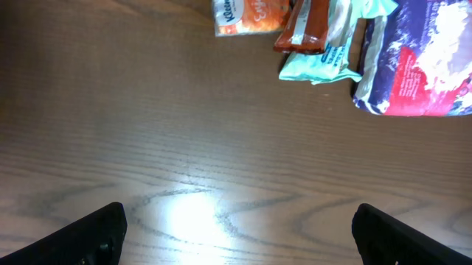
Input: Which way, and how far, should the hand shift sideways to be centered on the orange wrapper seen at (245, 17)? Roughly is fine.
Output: 7 millimeters to the right
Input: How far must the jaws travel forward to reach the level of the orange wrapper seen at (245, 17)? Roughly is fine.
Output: 175 millimeters
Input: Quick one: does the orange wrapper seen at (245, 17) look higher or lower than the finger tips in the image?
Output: higher
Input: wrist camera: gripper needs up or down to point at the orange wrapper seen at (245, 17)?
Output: up
